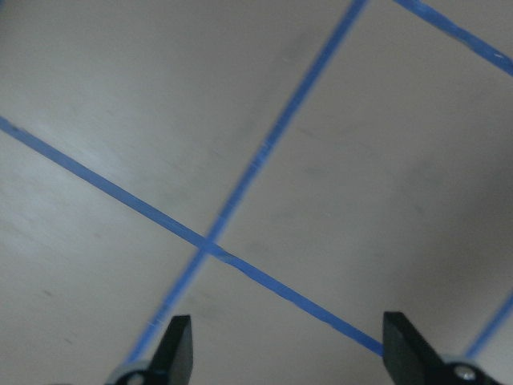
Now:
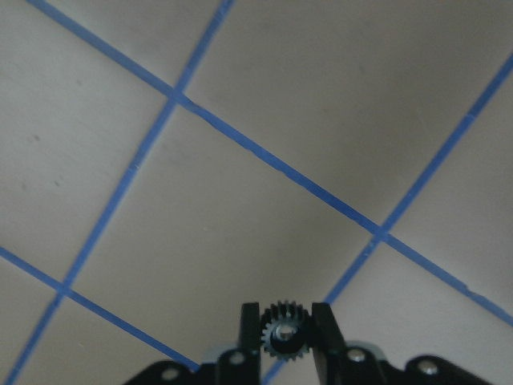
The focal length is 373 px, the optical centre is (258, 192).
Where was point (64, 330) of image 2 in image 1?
out of view
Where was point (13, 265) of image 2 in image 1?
out of view
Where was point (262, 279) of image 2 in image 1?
out of view
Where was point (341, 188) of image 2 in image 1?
[334, 299]
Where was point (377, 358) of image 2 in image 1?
on the gripper
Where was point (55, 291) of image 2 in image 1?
out of view
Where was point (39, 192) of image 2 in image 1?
out of view
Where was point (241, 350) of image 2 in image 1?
on the gripper
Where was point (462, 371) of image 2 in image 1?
on the gripper
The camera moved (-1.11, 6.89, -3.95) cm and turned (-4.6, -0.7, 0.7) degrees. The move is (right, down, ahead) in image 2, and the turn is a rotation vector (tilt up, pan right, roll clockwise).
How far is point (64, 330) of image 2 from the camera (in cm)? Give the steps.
Match in image 1: out of view, so can't triangulate
Estimated depth: about 41.3 cm
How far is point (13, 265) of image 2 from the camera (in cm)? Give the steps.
Match in image 1: out of view, so can't triangulate
Estimated depth: about 39.7 cm
